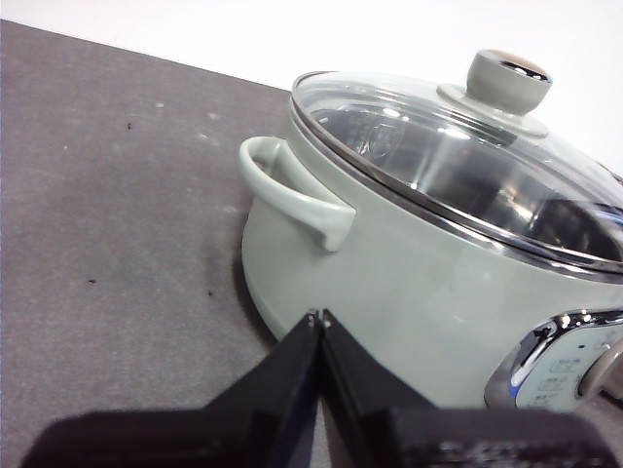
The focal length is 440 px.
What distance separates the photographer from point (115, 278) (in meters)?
0.29

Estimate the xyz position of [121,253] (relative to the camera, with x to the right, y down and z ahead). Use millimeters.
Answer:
(-138, 14, 310)

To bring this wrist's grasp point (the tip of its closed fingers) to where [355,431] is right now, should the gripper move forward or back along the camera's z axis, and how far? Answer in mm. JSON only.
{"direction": "back", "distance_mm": 58}

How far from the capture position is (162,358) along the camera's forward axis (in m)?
0.25

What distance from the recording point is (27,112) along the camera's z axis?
0.43 metres

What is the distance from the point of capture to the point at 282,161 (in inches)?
9.33

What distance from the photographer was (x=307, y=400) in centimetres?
10.2

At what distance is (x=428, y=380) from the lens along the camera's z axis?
21.5 centimetres

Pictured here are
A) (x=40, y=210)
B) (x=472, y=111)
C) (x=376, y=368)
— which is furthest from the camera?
(x=40, y=210)

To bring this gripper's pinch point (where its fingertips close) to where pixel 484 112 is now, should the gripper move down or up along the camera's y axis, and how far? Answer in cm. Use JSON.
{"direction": "up", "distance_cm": 9.7}

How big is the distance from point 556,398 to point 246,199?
297mm

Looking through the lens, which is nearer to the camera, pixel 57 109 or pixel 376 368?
pixel 376 368

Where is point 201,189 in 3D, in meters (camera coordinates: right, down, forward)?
(-0.109, -0.042, 0.411)

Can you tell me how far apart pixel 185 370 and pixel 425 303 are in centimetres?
14.2

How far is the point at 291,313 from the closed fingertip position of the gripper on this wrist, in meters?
0.11

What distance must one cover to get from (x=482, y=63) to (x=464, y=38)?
0.60 m

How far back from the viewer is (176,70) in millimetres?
661

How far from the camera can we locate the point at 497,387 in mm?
214

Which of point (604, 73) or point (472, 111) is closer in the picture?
point (472, 111)

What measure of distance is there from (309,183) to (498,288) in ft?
0.32

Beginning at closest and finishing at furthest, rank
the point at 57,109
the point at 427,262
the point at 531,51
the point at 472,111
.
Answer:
the point at 427,262 < the point at 472,111 < the point at 57,109 < the point at 531,51

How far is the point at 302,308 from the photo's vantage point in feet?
0.78

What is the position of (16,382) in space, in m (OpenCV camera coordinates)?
(-0.148, 0.073, 0.217)

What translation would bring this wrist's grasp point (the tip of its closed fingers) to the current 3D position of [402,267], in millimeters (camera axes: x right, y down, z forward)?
(37, -12, 63)

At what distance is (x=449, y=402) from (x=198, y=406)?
13.0cm

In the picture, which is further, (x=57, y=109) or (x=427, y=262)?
(x=57, y=109)

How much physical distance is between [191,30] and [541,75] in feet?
1.95
